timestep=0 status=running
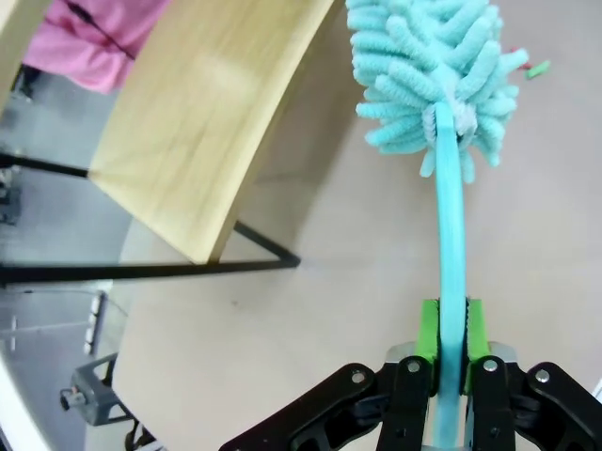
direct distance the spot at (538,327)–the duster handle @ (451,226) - 30.6 centimetres
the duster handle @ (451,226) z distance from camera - 12.6 centimetres
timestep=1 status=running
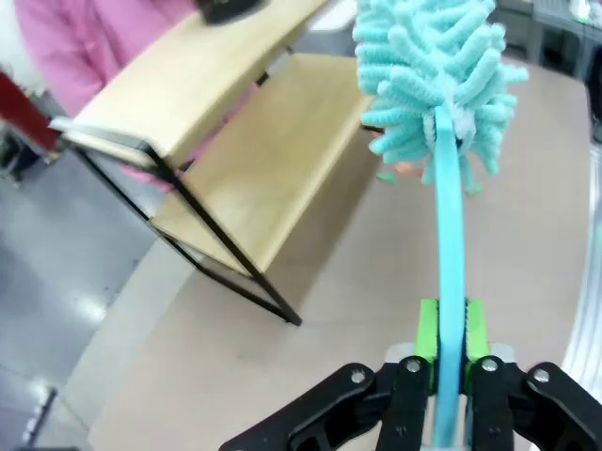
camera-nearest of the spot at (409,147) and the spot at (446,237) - the spot at (446,237)
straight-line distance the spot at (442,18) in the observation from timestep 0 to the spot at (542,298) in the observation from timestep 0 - 32.7 centimetres
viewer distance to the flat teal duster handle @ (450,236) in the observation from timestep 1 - 12.8 centimetres
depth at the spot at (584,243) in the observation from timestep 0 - 31.2 centimetres
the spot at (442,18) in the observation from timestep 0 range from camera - 13.9 centimetres
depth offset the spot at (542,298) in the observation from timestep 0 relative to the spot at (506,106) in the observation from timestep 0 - 17.8 centimetres
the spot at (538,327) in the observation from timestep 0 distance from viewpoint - 32.2 centimetres
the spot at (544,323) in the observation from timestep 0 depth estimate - 32.1 centimetres
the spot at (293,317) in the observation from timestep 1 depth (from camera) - 45.0 centimetres
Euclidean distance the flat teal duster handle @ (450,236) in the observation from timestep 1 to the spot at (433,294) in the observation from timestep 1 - 37.5 centimetres
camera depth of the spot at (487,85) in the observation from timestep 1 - 13.7 centimetres
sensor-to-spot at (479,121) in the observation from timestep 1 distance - 15.2 centimetres
